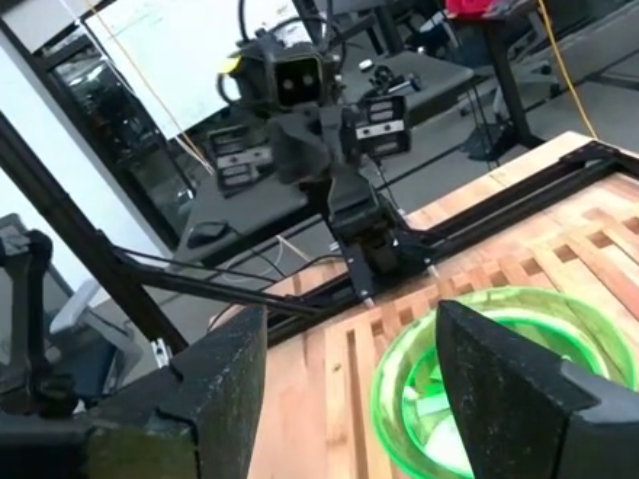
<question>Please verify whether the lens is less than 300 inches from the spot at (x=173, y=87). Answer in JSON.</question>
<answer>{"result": true}</answer>
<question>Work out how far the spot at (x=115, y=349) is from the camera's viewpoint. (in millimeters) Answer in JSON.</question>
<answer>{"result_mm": 1831}</answer>
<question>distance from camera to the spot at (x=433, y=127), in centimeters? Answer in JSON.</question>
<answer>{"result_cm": 372.8}</answer>
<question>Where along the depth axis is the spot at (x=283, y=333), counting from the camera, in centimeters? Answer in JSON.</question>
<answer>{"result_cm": 76.7}</answer>
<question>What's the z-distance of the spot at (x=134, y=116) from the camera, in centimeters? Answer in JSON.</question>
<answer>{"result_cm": 351.3}</answer>
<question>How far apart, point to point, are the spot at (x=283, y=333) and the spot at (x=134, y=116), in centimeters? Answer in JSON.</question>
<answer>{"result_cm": 323.9}</answer>
